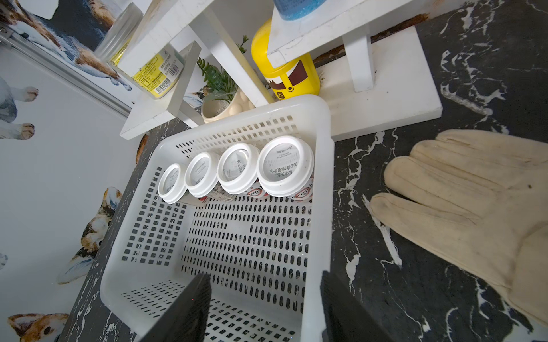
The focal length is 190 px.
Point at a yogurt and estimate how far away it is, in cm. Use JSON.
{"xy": [286, 157], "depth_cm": 23.5}
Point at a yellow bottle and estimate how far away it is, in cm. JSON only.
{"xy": [294, 80], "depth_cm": 28.4}
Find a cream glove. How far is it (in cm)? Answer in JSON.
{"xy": [472, 177], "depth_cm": 18.9}
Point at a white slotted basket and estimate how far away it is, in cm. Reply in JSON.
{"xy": [259, 245], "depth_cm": 29.0}
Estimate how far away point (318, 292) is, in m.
0.136
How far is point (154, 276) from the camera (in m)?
0.341
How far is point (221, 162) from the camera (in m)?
0.290
